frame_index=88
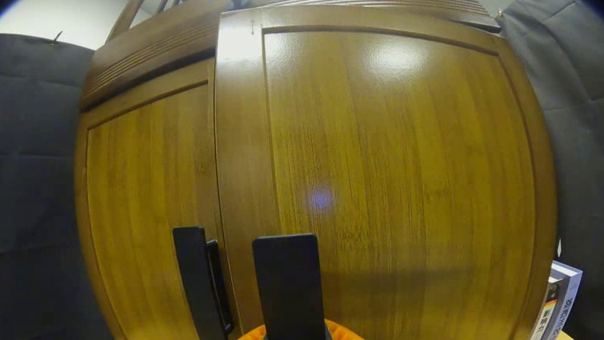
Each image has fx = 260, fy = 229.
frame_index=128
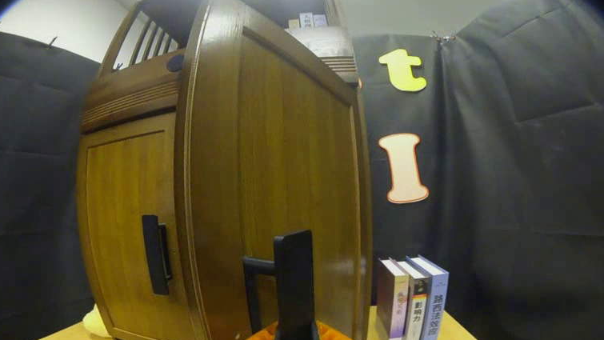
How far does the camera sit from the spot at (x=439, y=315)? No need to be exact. 16 in
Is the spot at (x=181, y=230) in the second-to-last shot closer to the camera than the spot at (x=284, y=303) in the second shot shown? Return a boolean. False
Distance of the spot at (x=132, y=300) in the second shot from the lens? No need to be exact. 14 in
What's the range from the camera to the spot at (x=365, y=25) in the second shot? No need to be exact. 50 in
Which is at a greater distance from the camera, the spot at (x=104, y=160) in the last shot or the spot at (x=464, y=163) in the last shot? The spot at (x=464, y=163) in the last shot
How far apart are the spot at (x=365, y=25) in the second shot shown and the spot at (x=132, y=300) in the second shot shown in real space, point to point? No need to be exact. 67 in
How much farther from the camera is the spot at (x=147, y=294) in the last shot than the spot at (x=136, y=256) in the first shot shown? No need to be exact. 5 in
